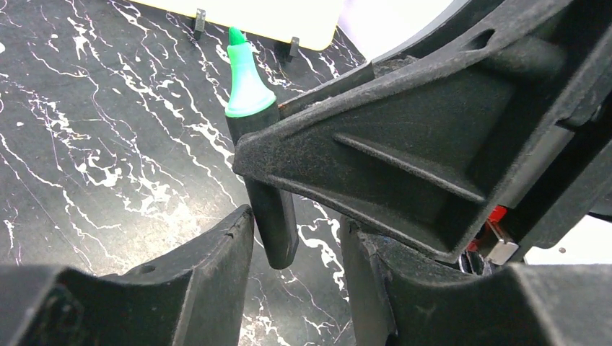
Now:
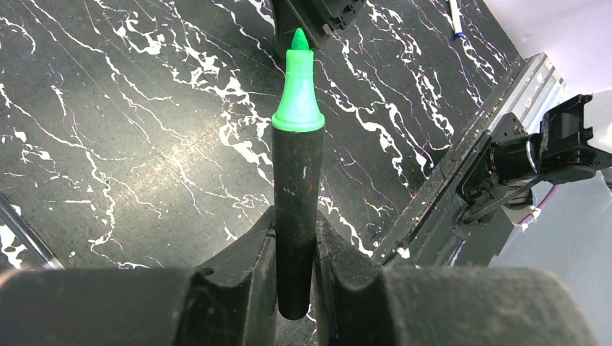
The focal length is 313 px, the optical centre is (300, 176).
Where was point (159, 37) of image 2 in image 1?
[117, 170]
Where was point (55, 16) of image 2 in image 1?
[23, 158]
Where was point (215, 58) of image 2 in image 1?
[167, 186]
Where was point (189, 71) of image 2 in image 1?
[140, 200]
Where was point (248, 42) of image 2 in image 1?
[200, 170]
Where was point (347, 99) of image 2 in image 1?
hidden
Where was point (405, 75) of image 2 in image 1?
hidden
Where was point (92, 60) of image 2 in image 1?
[49, 195]
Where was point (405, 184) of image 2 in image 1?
[347, 298]
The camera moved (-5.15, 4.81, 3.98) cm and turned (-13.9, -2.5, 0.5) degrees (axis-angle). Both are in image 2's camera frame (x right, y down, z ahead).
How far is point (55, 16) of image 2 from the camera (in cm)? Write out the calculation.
In image 1: (23, 158)
Lens distortion: small
Corrected for the turn = (23, 158) rotated by (13.9, 2.5, -0.5) degrees = (35, 84)
Shift in y = 84 - 16 = 68 px
Pixels from centre = 84 - 176 = -92 px
Depth = (focal length * move down - pixels from centre * move ahead) / shift = (313 * 4.81 - (-92) * 3.98) / 68 = (1505.53 - (-366.16)) / 68 = 1871.69 / 68 = 27.5 cm
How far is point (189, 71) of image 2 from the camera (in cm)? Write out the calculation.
In image 1: (140, 200)
Lens distortion: small
Corrected for the turn = (140, 200) rotated by (13.9, 2.5, -0.5) degrees = (155, 125)
Shift in y = 125 - 71 = 54 px
Pixels from centre = 125 - 176 = -51 px
Depth = (focal length * move down - pixels from centre * move ahead) / shift = (313 * 4.81 - (-51) * 3.98) / 54 = (1505.53 - (-202.98)) / 54 = 1708.51 / 54 = 31.6 cm
